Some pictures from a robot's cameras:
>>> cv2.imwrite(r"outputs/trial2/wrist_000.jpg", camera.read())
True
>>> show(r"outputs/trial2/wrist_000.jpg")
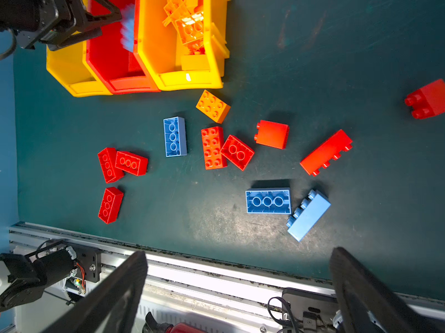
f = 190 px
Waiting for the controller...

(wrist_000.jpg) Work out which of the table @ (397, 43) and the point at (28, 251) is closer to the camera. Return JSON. {"result": "table @ (397, 43)"}
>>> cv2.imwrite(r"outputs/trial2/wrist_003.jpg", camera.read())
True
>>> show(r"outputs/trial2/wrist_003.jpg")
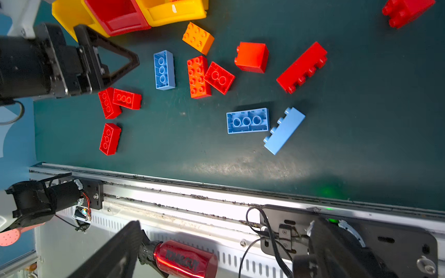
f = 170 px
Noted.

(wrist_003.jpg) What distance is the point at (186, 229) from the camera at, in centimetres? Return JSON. {"result_cm": 34.6}
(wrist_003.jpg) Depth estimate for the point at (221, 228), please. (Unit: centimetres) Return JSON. {"result_cm": 31.5}
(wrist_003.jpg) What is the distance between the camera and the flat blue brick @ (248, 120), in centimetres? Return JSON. {"result_cm": 26.9}
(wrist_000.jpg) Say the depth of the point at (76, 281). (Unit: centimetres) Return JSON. {"result_cm": 47.5}
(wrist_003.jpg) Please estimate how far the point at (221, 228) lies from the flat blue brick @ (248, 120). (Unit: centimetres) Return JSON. {"result_cm": 18.5}
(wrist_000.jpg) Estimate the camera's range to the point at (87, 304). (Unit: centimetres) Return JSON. {"result_cm": 6.7}
